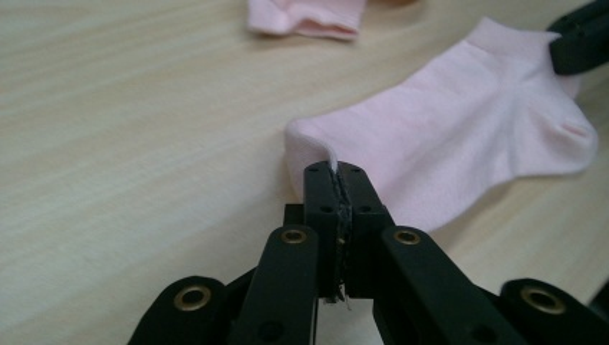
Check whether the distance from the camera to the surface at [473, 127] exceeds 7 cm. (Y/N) Y
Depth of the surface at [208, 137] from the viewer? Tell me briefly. Depth: 13.7 cm.
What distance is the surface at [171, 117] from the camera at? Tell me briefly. Estimated at 13.8 cm.
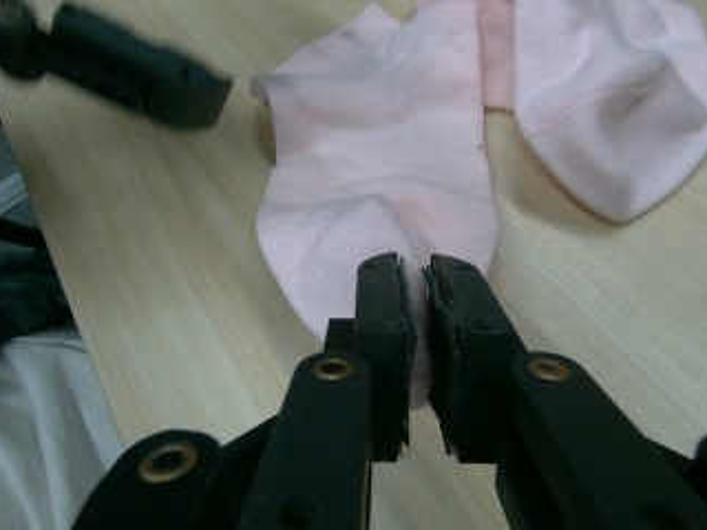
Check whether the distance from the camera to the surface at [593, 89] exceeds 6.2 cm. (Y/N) Y
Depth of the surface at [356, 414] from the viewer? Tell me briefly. Depth: 6.0 cm.
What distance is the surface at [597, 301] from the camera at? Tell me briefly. Estimated at 13.9 cm.
